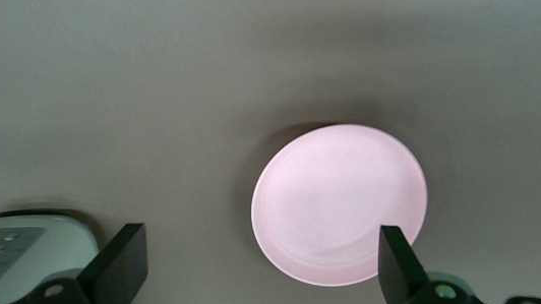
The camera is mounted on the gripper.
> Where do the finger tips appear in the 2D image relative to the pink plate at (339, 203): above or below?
below
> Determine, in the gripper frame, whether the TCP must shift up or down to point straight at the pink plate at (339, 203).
down
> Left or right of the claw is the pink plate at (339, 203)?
right
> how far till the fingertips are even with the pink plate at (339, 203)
29.0 cm
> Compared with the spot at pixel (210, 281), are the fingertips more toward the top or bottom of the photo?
top
